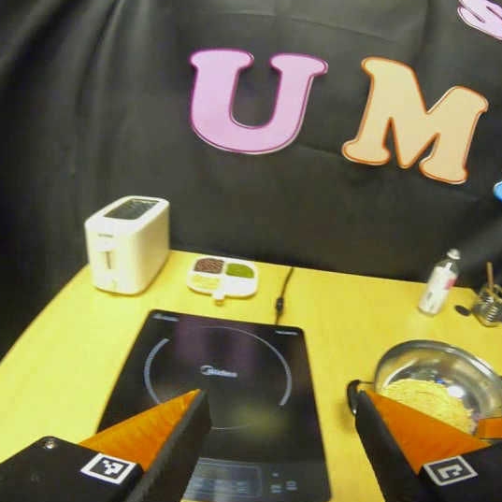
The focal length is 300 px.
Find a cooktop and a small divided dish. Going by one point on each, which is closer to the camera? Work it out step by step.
Cooktop: at (228, 393), depth ≈ 34.8 cm
Small divided dish: at (222, 278), depth ≈ 66.5 cm
Comparison: 34.8 < 66.5
Answer: cooktop
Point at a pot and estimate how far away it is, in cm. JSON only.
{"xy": [445, 383], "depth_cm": 42.2}
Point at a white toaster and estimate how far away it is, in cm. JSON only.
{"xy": [127, 243], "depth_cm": 49.5}
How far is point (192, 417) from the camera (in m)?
0.114
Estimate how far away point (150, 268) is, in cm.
59.8
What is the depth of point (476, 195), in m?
0.671
